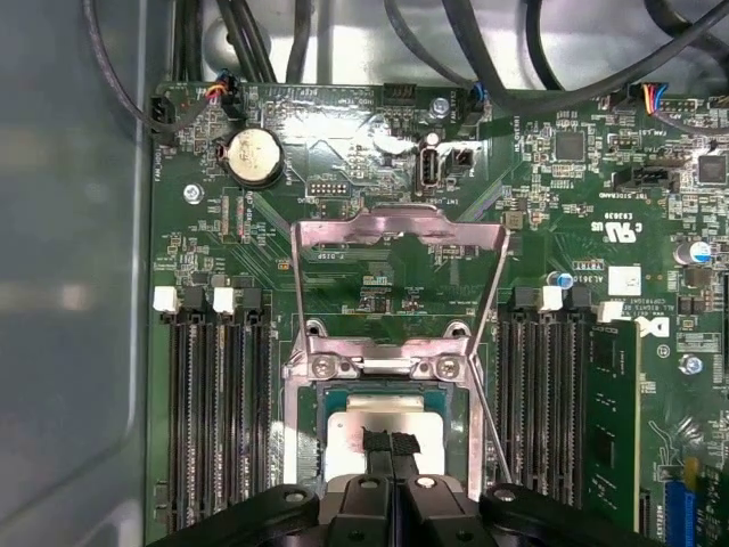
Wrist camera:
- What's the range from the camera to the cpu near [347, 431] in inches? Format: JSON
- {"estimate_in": 6.5}
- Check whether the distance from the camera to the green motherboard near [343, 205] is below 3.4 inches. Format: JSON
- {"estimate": false}
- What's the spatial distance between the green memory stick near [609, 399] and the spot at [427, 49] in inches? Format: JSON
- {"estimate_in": 6.1}
